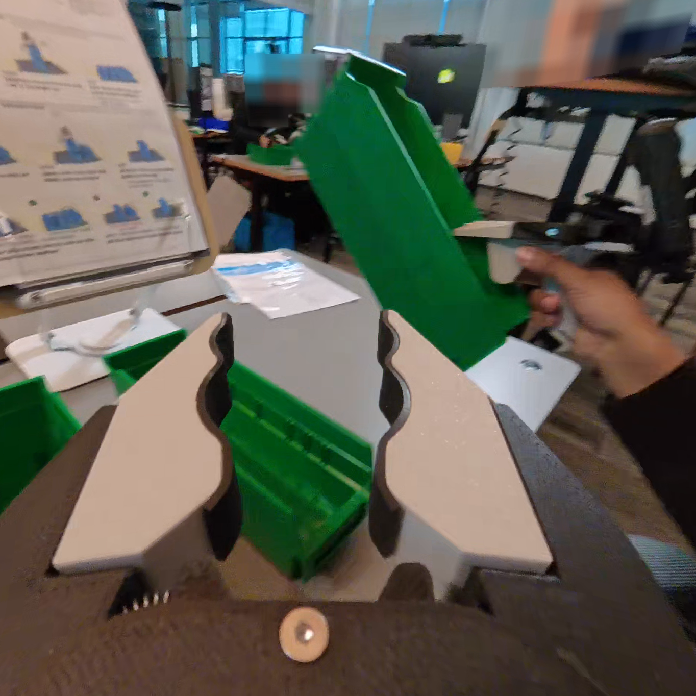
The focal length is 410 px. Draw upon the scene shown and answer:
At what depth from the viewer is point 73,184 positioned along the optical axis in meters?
0.459

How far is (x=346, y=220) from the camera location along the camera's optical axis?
16.31 inches

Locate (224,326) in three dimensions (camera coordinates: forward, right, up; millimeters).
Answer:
(120, -37, 7)

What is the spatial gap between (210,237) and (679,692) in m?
0.640

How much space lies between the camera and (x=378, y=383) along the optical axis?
62.7 centimetres

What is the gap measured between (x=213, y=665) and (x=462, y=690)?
0.092 feet

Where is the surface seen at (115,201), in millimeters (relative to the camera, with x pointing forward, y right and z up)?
(494, -294, 185)

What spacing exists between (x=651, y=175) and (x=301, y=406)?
352 mm

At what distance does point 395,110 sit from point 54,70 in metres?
0.399

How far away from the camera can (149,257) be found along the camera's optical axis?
52.7 cm

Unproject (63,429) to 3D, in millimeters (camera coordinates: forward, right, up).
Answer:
(358, -265, -75)

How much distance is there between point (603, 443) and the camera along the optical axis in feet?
5.785

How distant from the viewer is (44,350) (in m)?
0.566

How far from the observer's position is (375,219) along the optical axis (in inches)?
15.56

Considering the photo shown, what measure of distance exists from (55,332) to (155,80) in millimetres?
398

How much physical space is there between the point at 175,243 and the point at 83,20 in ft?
0.936

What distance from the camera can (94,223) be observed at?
0.475 metres

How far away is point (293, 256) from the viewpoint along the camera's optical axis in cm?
106.8
